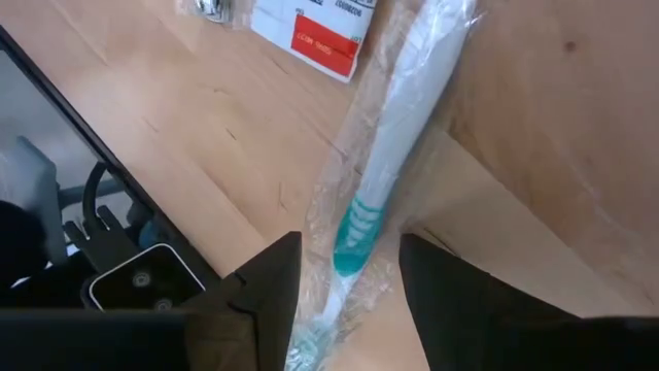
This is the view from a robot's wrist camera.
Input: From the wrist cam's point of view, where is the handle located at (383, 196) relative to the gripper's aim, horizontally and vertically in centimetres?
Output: right by 0.6 centimetres; up by 1.9 centimetres
